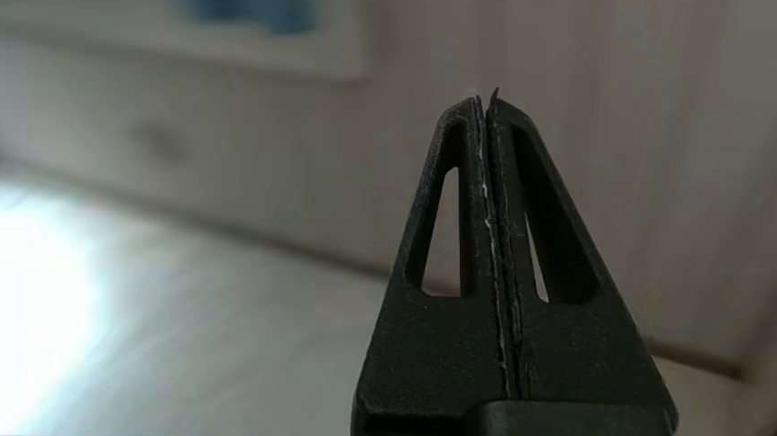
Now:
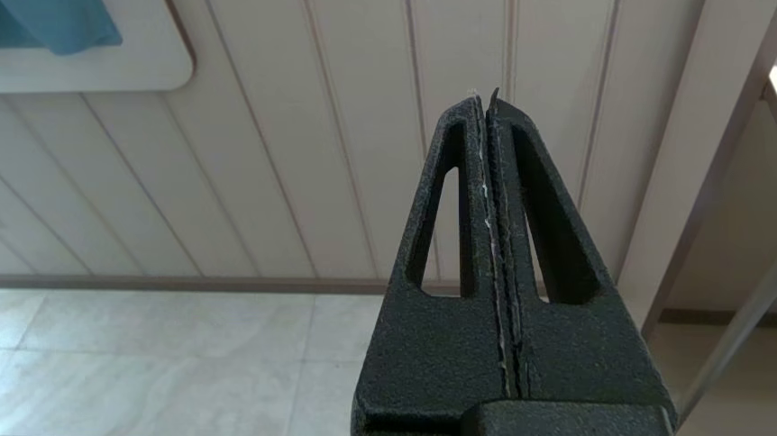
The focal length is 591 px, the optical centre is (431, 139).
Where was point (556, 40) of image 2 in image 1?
[736, 101]
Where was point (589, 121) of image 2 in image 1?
[754, 189]
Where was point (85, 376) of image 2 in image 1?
[222, 314]
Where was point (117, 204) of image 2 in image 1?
[281, 171]
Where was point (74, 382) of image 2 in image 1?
[213, 317]
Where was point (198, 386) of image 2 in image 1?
[314, 351]
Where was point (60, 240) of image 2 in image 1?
[228, 190]
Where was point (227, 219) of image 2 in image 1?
[371, 205]
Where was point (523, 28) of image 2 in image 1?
[702, 83]
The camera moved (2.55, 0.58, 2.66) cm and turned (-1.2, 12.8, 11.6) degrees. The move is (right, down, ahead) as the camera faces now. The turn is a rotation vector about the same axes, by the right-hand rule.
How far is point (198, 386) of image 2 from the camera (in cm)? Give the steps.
Match in image 1: (314, 351)
Lens distortion: small
With the camera's turn undone = (314, 351) rotated by (1.2, -12.8, -11.6) degrees = (219, 384)
Shift in x = 219 - 198 = 21 px
Pixels from centre = 219 - 431 = -212 px
Depth = (focal length × move right - pixels from centre × move ahead) / shift = (591 × 2.55 - (-212) × 2.66) / 21 = (1507.05 - (-563.92)) / 21 = 2070.97 / 21 = 98.6 cm
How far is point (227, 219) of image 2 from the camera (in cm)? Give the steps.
Match in image 1: (371, 205)
Lens distortion: small
With the camera's turn undone = (371, 205) rotated by (1.2, -12.8, -11.6) degrees = (248, 220)
Shift in x = 248 - 227 = 21 px
Pixels from centre = 248 - 431 = -183 px
Depth = (focal length × move right - pixels from centre × move ahead) / shift = (591 × 2.55 - (-183) × 2.66) / 21 = (1507.05 - (-486.78)) / 21 = 1993.83 / 21 = 94.9 cm
